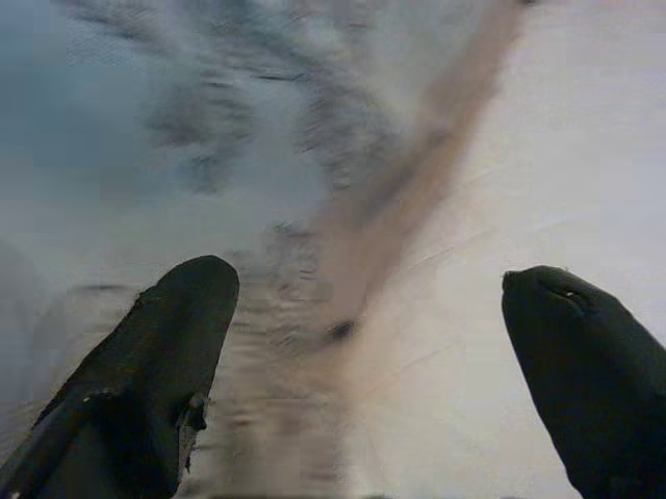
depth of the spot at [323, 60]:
23cm
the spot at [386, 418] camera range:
27cm
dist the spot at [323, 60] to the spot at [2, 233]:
17cm
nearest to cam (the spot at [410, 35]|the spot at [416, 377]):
the spot at [416, 377]
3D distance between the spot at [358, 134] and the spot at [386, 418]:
18cm
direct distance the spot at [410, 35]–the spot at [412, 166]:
11cm
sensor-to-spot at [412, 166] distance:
37cm
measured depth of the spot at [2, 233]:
12cm
